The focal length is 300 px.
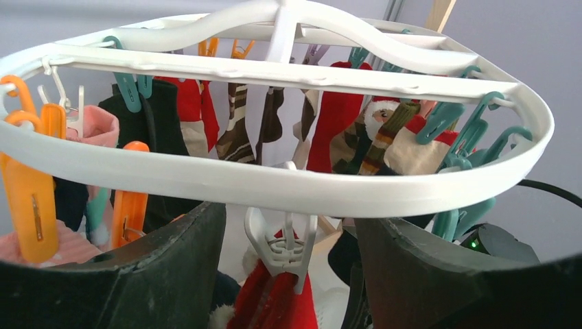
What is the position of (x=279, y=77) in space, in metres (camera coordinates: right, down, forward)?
(-0.008, -0.058, 0.194)

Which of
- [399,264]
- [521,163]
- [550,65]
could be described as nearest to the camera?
[399,264]

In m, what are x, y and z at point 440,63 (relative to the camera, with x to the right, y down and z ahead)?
(0.129, -0.089, 0.254)

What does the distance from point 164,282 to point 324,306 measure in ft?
1.537

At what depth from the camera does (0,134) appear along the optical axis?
0.341 feet

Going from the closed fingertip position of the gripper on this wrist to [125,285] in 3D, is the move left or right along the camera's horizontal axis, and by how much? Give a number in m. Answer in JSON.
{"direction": "left", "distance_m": 0.032}

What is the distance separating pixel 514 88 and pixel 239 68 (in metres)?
0.175

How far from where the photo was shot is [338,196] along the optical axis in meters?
0.098

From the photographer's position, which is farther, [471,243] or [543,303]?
[471,243]

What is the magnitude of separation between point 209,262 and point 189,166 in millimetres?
44

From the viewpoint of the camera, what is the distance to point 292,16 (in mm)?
241

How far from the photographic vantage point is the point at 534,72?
24.11 inches

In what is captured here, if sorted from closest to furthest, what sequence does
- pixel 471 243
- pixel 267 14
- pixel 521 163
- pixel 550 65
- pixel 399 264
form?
1. pixel 399 264
2. pixel 521 163
3. pixel 267 14
4. pixel 471 243
5. pixel 550 65

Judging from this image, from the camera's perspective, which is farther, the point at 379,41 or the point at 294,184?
the point at 379,41

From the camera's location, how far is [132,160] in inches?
3.82

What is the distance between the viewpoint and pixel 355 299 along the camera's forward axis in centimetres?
29.5

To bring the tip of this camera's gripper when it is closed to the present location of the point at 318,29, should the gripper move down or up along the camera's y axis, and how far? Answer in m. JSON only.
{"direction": "up", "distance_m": 0.138}

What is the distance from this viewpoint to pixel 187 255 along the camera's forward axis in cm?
9.3

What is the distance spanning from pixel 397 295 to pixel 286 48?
0.647 ft

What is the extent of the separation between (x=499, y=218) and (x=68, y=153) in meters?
0.898

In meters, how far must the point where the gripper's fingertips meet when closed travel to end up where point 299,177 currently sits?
0.054

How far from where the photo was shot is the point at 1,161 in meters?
0.132

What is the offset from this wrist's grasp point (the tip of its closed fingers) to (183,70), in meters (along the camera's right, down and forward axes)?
(-0.070, -0.080, 0.043)

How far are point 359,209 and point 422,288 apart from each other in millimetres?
33

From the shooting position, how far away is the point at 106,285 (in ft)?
0.174

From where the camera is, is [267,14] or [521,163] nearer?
[521,163]

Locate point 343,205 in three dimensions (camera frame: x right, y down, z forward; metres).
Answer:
(0.017, 0.013, 0.098)
